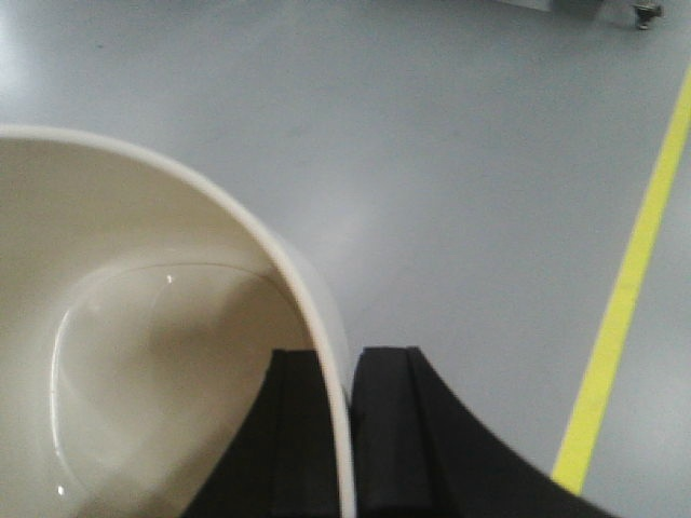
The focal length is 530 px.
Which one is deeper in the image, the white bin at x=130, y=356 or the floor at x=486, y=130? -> the floor
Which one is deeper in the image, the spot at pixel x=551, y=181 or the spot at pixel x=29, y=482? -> the spot at pixel x=551, y=181
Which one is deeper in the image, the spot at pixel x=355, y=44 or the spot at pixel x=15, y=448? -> the spot at pixel x=355, y=44
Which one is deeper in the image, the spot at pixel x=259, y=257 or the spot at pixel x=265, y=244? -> the spot at pixel x=259, y=257
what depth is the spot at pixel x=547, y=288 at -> approx. 136.0 cm
